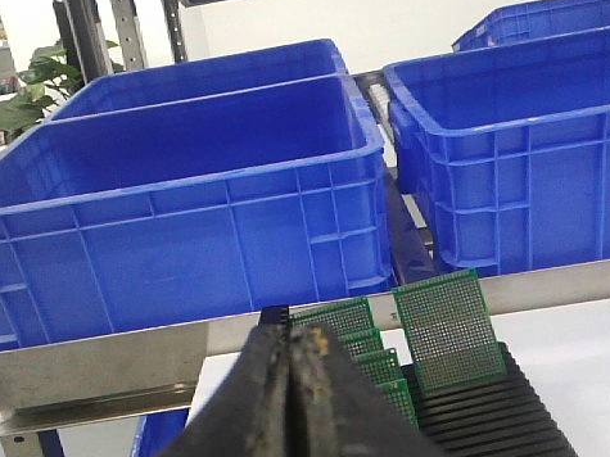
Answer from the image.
Find the real distance, not the image one, between the spot at (212, 248) and the spot at (453, 338). Report lengths in cm. Digits only.
Answer:
23.8
I want to know how far the spot at (230, 338) is from the camera. Report lengths in cm. Digits only.
Answer:
60.7
How much more remote from the camera is the spot at (262, 294) than the spot at (453, 338) (cm)? Digits only.
Answer:
16.1
I'm wondering how far the spot at (230, 338) is from the spot at (262, 294). Report lengths in cm. Digits only.
Answer:
5.3
What distance is there between the spot at (17, 222) and the spot at (78, 193) (cm)? Digits only.
Answer:
31.1
What's farther from the viewpoint: the spot at (17, 222) or the spot at (78, 193)?
Answer:
spot at (78, 193)
How far is the spot at (212, 248) from where the picture was taken (cm)? Digits only.
Answer:
57.7
What's the z-distance of the spot at (77, 27) from the camera (cm)? Digits only.
Answer:
120.3
